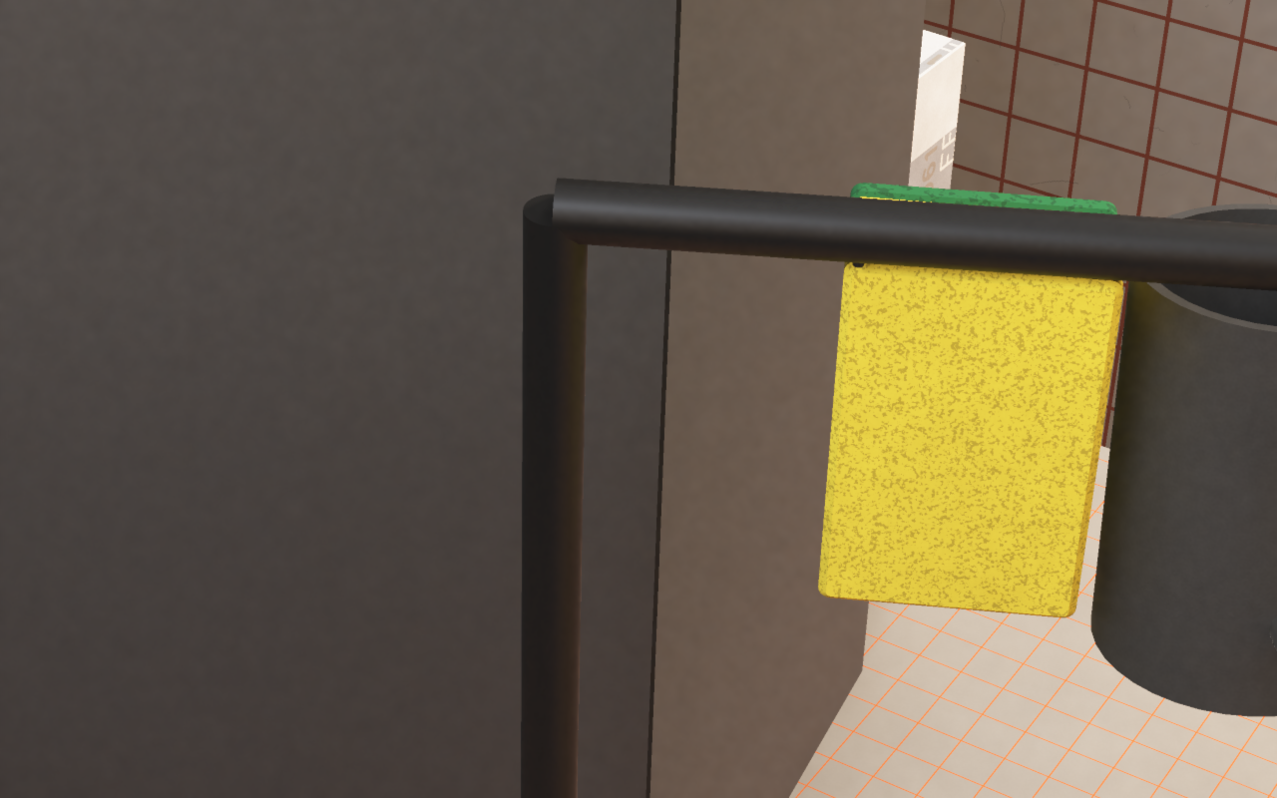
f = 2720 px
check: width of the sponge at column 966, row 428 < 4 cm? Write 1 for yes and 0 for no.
0

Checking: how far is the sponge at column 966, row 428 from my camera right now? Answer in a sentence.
The camera sees the sponge at column 966, row 428 at a depth of 64 cm.

